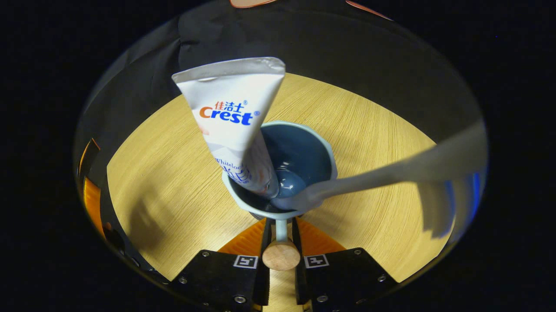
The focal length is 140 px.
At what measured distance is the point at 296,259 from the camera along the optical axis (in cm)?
6.3

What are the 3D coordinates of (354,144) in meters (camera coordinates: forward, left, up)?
(0.293, -0.180, 0.042)

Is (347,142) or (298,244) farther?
(347,142)

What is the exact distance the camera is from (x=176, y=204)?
220 mm

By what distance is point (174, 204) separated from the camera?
0.722 ft

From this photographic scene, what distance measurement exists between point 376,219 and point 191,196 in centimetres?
36.8

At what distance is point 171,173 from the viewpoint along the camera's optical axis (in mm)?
261

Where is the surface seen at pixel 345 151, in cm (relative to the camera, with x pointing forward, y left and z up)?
(28.5, -14.9, 2.1)

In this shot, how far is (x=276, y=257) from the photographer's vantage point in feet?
0.218

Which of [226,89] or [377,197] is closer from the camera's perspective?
[226,89]

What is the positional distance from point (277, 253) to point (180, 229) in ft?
0.820

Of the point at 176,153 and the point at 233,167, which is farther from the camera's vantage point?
the point at 176,153

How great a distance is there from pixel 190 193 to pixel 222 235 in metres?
0.116

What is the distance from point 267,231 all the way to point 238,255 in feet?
0.149

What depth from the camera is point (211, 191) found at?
23.7 centimetres

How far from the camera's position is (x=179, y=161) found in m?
0.278

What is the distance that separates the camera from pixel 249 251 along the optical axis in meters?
0.077

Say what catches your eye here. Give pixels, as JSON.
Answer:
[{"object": "cup", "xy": [299, 147]}, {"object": "toothbrush", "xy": [391, 173]}, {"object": "toothpaste", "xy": [232, 121]}]
